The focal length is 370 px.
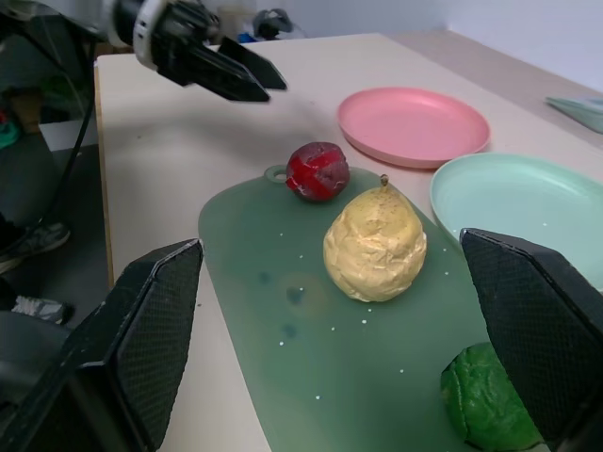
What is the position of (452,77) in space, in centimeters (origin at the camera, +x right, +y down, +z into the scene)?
(27.2, -25.9, 64.9)

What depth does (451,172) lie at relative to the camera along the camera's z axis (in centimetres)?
40.5

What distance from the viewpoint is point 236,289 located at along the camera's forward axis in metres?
0.293

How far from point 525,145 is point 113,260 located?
0.490m

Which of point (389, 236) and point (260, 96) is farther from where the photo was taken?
point (260, 96)

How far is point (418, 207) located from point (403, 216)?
0.133 metres

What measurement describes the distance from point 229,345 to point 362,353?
0.092m

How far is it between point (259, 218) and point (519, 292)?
11.47 inches

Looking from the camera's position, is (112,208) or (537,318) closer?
(537,318)

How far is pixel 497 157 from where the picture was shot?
41.6cm

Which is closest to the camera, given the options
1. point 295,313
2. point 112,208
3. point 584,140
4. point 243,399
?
point 243,399

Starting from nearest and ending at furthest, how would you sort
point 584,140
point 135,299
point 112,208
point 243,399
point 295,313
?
point 135,299
point 243,399
point 295,313
point 112,208
point 584,140

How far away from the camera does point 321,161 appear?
34.0 centimetres

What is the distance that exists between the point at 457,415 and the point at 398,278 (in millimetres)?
86

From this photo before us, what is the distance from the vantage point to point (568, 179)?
1.275 feet

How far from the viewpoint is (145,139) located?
18.12 inches

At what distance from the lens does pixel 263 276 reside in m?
0.302

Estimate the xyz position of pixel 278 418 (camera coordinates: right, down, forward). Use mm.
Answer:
(-12, 117, 222)

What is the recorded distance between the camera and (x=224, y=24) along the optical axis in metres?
0.331

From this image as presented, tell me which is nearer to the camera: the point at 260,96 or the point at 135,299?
the point at 135,299

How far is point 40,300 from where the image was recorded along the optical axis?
1.080m

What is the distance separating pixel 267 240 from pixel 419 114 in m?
0.319

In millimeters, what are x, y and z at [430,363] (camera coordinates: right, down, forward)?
(88, 92, 247)
